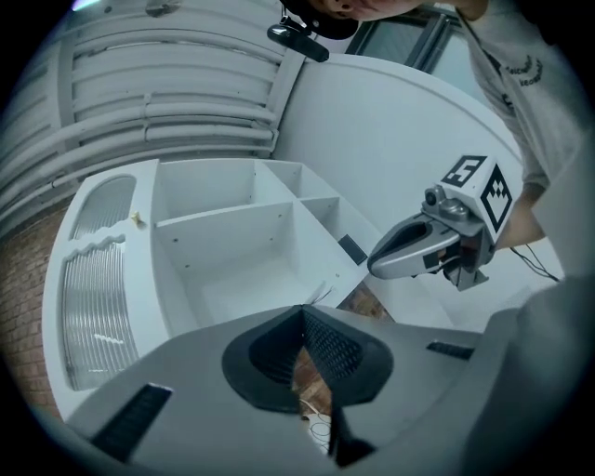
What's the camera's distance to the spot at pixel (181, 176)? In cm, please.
Around 41.4 cm.
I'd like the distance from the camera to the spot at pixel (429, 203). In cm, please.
14.3 cm or so.
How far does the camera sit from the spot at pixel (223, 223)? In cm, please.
Roughly 34.3 cm.
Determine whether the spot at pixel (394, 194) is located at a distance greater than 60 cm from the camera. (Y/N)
Y
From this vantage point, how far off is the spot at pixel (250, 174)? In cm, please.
60.8 cm, roughly.
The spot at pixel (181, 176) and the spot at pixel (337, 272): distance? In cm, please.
My estimate is 64.6 cm.
